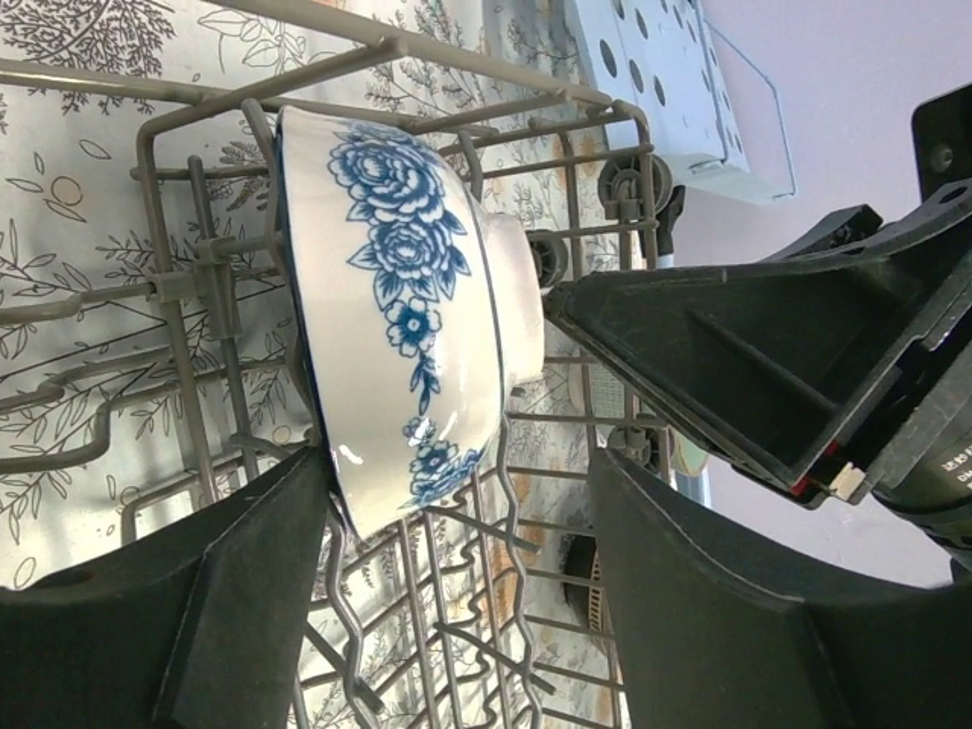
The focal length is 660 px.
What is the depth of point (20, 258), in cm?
15.6
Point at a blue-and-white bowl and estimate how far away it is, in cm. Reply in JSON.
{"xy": [416, 289], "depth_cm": 13.4}
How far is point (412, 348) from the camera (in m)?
0.13
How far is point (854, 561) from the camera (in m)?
0.69
